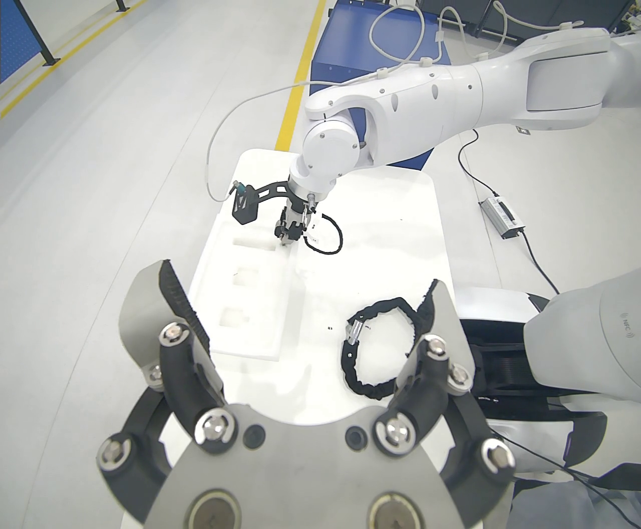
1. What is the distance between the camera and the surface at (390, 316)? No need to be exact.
Its depth is about 52 cm.
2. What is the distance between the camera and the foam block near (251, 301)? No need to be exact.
Its depth is about 48 cm.
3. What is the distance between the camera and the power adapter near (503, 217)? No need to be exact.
Its depth is about 141 cm.
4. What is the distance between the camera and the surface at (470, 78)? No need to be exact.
Its depth is about 26 cm.
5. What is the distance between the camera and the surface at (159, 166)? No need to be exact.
Its depth is about 151 cm.
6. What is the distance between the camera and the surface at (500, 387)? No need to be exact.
Its depth is about 75 cm.
